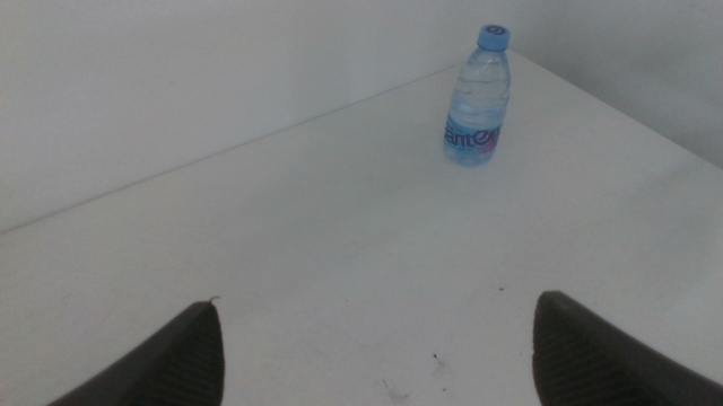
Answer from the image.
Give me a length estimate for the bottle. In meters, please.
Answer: 0.166
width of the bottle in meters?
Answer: 0.061
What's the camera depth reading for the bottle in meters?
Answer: 0.555
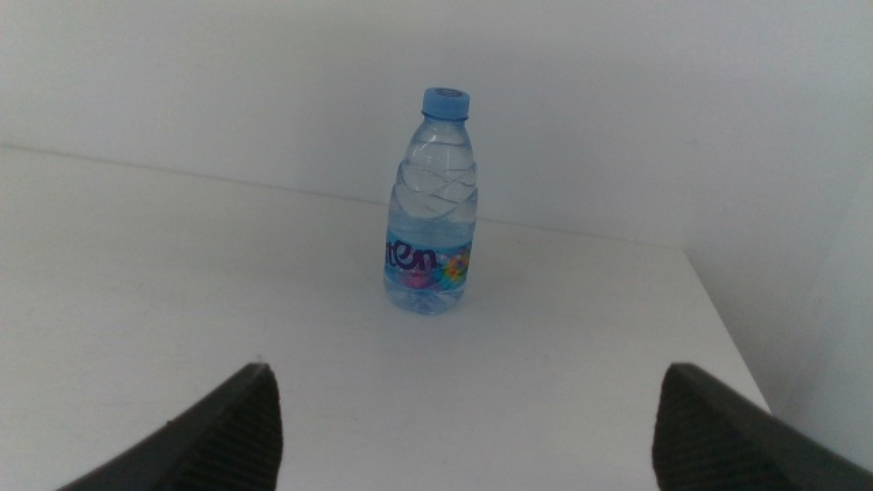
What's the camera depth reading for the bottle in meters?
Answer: 0.426
